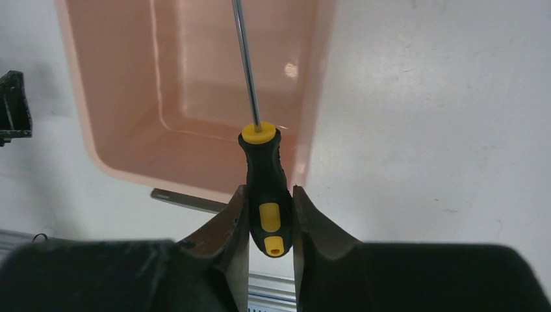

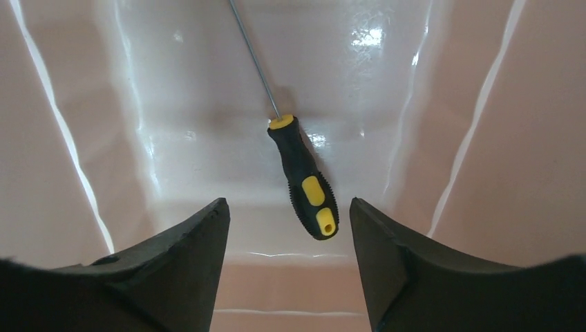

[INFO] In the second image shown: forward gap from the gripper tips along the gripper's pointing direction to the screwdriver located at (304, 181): 1.9 cm
